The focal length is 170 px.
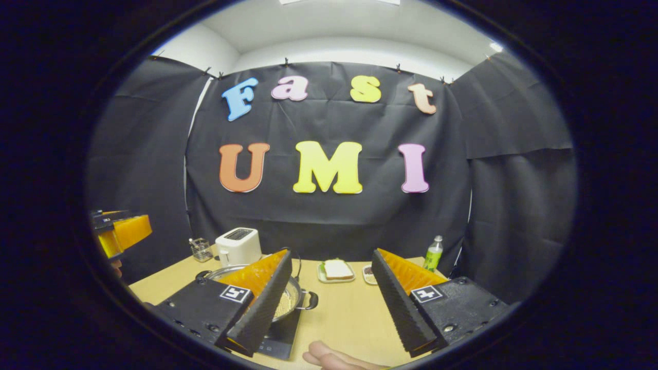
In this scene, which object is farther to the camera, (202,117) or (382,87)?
(382,87)

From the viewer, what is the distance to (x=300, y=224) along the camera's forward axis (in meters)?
0.831

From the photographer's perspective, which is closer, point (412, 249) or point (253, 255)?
point (253, 255)

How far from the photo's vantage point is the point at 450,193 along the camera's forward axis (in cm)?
79.8

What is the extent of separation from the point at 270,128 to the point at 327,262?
2.755 ft

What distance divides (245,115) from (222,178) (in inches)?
17.76

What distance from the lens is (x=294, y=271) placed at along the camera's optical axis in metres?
0.598

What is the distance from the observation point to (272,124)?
83.6 cm

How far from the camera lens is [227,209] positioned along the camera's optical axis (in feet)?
2.571

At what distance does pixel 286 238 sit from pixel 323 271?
324 millimetres

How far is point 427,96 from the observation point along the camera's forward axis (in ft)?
2.730

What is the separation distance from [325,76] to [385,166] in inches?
31.83

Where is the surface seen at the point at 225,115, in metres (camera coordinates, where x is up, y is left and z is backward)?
(0.524, 0.653, -0.775)

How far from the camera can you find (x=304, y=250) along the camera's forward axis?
0.831 meters

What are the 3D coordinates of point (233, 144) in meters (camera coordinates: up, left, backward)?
(0.288, 0.551, -0.788)

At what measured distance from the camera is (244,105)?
80.8cm

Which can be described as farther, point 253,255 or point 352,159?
point 352,159

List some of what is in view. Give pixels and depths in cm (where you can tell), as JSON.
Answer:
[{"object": "sandwich", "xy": [337, 271], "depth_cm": 57.9}, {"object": "pot", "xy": [292, 298]}, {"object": "cooktop", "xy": [275, 340]}, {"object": "green bottle", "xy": [435, 253], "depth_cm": 47.8}, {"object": "wooden table", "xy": [349, 314]}, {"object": "glass jar", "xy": [200, 250]}]
